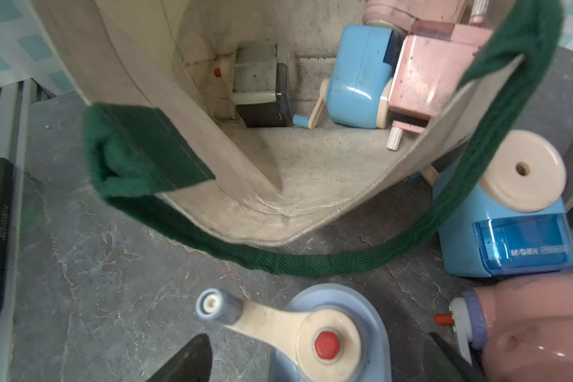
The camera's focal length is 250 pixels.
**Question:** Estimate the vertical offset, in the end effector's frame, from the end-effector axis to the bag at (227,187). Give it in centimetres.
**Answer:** Up: 4.3 cm

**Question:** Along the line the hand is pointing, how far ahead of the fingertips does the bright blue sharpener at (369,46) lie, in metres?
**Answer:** Approx. 0.223 m

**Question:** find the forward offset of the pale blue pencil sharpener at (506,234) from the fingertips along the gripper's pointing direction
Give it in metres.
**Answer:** Approx. 0.066 m

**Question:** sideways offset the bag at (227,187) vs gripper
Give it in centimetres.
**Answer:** Left: 4.9 cm

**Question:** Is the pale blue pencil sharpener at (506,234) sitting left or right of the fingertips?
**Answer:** Right

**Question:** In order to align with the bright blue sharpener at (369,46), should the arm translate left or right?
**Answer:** Right

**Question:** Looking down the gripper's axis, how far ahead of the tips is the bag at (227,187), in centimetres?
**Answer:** Approx. 5.8 cm

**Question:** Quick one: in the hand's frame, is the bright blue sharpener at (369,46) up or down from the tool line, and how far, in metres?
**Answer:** Up: 0.118 m

